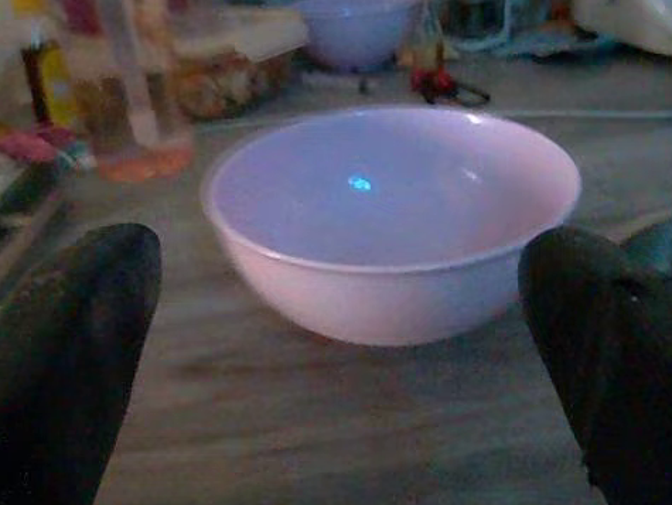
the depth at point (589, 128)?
Approx. 0.403 meters
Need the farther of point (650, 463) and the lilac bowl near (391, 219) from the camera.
The lilac bowl near (391, 219)
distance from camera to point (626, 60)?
Approx. 0.516 meters
